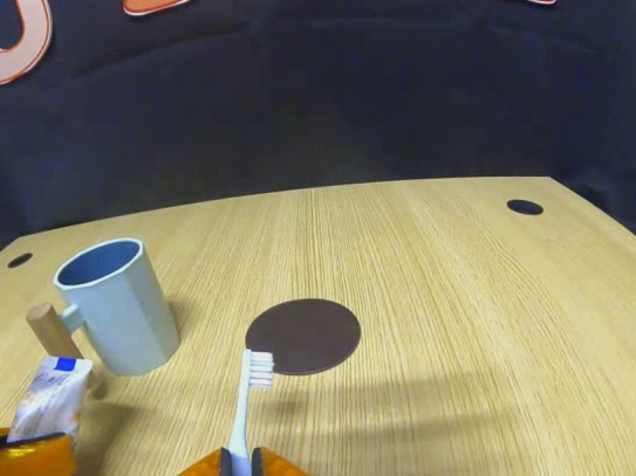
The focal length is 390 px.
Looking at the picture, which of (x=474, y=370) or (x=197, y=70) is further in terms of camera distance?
(x=197, y=70)

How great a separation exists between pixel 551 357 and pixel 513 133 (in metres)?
0.44

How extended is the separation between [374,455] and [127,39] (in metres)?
0.63

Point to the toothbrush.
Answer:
(241, 430)

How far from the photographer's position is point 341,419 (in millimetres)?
202

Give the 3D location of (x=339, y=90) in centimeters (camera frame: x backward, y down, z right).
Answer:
(-50.3, -24.0, 4.0)

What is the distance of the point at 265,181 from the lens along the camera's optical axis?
59.2 centimetres

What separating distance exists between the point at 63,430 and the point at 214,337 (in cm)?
15.5

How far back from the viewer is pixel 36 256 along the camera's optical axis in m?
0.49

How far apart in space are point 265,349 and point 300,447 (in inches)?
3.77

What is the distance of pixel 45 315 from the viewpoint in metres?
0.17

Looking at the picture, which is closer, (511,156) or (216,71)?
(216,71)

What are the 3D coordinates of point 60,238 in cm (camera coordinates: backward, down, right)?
(-55.4, -1.6, -45.2)

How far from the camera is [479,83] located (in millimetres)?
480

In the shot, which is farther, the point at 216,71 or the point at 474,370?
the point at 216,71

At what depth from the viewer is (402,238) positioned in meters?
0.41

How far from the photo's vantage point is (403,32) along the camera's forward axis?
440 millimetres

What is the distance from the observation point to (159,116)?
520 mm
